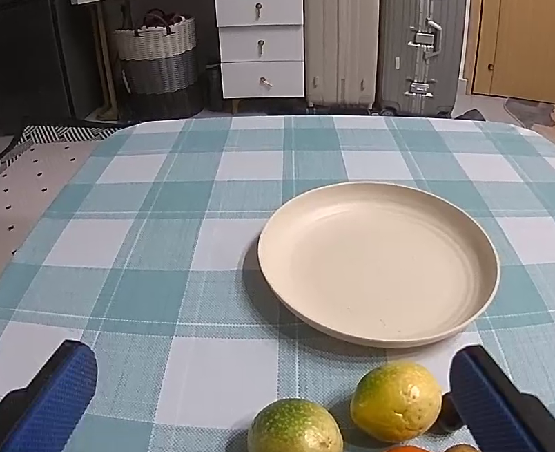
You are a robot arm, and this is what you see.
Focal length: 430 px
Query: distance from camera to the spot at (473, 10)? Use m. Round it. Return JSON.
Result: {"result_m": 1.83}
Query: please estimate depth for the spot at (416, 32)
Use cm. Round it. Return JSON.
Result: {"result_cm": 148}
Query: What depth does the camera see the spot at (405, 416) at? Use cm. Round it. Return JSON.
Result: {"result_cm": 21}
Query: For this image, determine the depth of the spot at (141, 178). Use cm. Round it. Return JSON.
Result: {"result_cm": 50}
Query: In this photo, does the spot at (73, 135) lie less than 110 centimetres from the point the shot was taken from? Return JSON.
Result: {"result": false}
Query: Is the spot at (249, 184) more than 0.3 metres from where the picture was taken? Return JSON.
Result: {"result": true}
